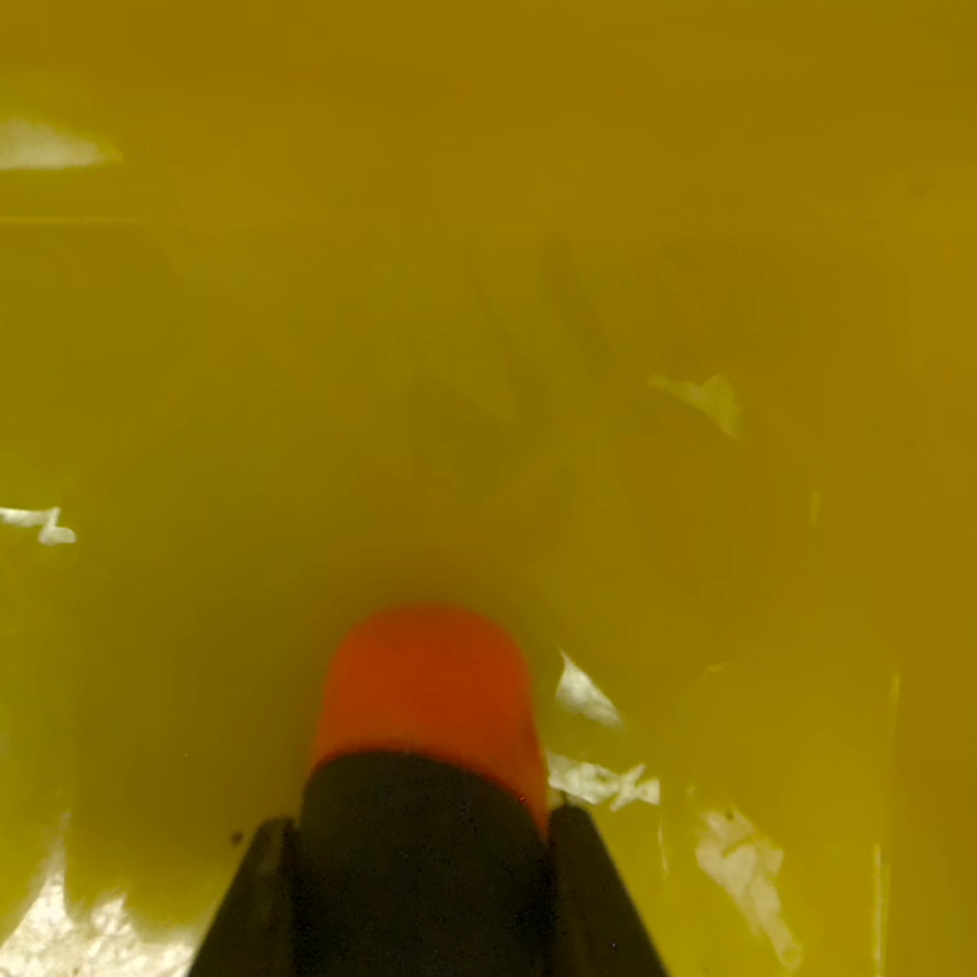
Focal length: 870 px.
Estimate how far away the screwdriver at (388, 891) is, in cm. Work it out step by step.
Physical size ~ 2.3 cm
Endpoints: (296, 891), (547, 891)
Apparent size = 547 - 296 = 251 px
Distance = focal length * physical size / apparent size = 870 * 2.3 / 251 = 8.0 cm
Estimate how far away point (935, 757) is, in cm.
10.0
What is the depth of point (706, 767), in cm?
10.8
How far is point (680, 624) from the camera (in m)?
0.104
